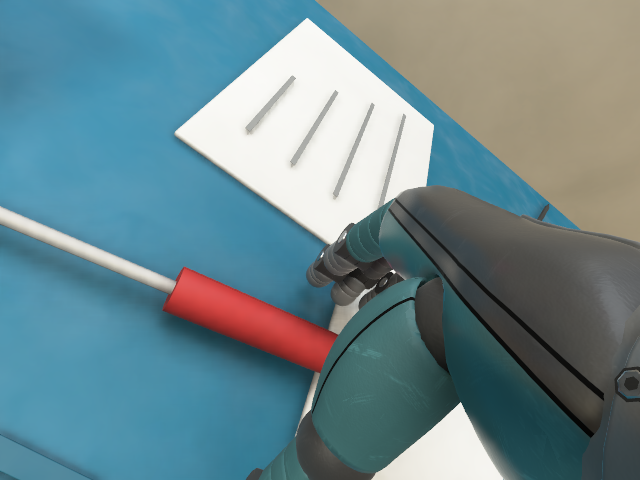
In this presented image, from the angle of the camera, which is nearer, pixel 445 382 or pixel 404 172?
pixel 445 382

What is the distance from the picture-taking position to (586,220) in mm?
1362

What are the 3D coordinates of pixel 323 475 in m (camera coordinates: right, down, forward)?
(0.001, 0.056, 0.100)

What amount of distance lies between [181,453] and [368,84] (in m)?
0.377

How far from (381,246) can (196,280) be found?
84 millimetres

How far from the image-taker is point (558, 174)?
4.229 ft

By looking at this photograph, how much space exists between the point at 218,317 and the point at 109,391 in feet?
0.152

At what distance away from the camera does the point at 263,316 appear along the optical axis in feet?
0.589

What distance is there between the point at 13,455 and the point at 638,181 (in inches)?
60.68

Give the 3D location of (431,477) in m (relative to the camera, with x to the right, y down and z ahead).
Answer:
(0.055, 0.118, 0.207)

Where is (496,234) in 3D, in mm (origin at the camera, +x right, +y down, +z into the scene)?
(35, -1, 83)

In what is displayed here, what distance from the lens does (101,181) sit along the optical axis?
0.647 feet

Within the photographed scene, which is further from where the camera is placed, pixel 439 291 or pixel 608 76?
pixel 608 76

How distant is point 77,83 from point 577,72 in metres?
1.248

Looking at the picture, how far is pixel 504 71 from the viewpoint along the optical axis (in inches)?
45.11

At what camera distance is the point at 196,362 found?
0.176 metres

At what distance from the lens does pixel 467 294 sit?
0.076 m

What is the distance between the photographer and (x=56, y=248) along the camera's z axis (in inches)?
6.65

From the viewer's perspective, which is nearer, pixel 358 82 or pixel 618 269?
pixel 618 269

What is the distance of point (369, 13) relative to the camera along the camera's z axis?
1.141 metres

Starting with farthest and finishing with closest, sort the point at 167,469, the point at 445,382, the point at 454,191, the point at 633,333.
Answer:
1. the point at 167,469
2. the point at 454,191
3. the point at 445,382
4. the point at 633,333

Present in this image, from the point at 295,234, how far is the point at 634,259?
0.198m

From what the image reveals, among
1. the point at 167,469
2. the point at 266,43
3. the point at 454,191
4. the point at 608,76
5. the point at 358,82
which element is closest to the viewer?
the point at 454,191
